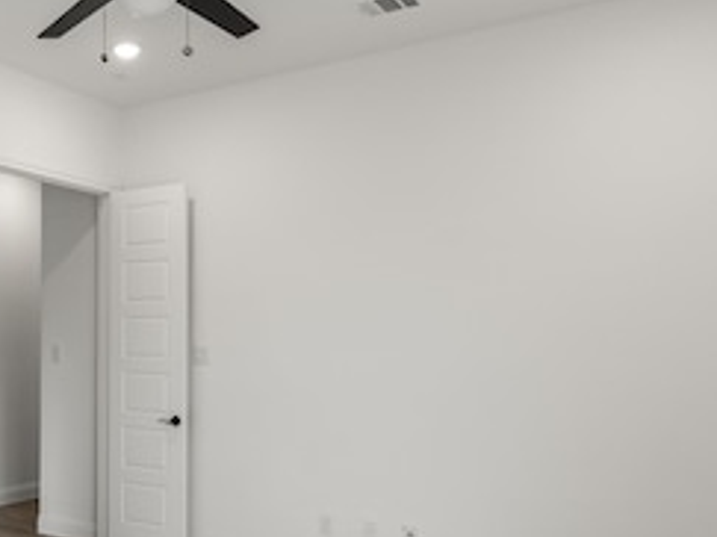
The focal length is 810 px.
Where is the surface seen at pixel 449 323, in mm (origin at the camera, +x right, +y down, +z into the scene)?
(426, 299, 4497)

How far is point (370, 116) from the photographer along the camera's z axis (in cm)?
477

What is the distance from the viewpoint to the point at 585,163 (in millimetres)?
4333

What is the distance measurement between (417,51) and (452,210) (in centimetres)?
90

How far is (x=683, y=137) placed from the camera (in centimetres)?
419

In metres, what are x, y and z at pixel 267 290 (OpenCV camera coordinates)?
(-0.57, 0.14, 4.90)

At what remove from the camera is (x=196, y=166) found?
5152 millimetres

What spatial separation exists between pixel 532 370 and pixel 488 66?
5.12 ft

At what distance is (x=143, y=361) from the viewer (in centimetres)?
504

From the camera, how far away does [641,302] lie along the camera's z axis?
419 centimetres

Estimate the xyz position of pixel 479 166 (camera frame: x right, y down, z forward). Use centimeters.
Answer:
(56, -51, 452)

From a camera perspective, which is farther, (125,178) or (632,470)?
(125,178)

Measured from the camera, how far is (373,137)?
4755 mm

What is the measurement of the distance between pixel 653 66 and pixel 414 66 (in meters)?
1.12

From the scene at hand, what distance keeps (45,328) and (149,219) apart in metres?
1.29

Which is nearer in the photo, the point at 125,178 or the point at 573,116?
the point at 573,116

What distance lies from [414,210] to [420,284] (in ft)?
1.32

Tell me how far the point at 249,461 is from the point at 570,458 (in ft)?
5.75

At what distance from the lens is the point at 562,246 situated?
4347mm

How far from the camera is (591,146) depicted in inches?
171

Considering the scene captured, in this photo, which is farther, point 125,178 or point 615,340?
point 125,178
